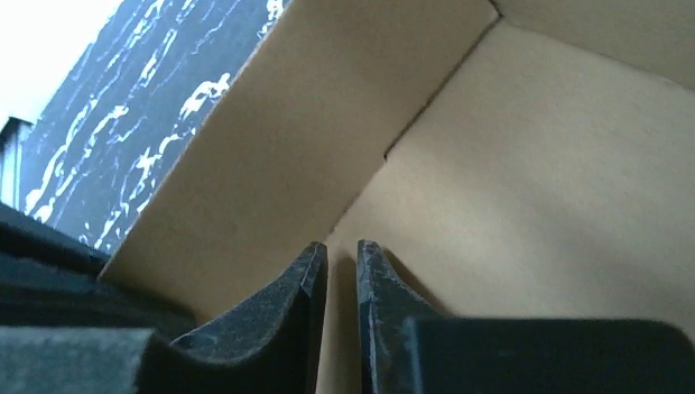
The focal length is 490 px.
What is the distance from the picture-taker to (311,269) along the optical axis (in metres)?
0.117

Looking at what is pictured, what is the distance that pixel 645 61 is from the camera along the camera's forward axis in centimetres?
11.4

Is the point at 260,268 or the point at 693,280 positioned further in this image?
the point at 260,268

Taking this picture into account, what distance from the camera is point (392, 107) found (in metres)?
0.156

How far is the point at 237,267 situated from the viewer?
0.160 m

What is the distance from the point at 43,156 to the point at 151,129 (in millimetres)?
190

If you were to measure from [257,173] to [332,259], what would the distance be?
0.040 meters

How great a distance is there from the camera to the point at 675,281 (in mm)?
100

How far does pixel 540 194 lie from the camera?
0.412 ft

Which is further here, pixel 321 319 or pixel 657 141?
pixel 321 319

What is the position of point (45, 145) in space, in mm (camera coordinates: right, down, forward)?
(-268, -46, 436)

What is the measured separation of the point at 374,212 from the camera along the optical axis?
0.526 feet

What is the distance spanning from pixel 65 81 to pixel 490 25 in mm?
447

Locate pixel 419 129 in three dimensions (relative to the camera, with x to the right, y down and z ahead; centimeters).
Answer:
(2.4, -2.2, 16.0)

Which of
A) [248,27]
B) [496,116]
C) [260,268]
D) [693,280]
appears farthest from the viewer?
[248,27]

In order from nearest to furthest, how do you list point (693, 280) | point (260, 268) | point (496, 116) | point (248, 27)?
point (693, 280) < point (496, 116) < point (260, 268) < point (248, 27)

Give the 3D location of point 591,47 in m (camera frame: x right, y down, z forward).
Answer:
(0.065, -0.040, 0.127)

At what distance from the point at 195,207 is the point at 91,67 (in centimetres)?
35.7

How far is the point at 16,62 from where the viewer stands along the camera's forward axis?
0.475 meters

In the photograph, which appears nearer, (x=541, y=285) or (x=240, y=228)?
(x=541, y=285)

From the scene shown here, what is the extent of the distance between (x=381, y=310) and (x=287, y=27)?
82mm

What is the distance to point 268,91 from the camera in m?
0.138
